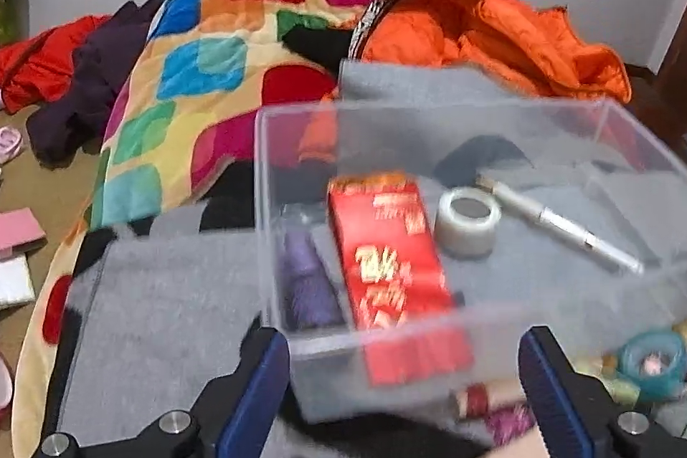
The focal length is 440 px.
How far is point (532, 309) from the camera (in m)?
0.156
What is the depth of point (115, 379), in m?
0.177
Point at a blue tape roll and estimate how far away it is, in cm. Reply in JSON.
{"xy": [653, 360], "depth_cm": 19.9}
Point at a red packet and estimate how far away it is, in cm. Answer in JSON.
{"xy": [396, 251], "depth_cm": 24.6}
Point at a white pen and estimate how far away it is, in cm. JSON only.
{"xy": [562, 226], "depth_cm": 28.6}
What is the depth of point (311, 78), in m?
0.549
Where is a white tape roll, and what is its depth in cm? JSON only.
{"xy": [465, 217], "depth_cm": 27.0}
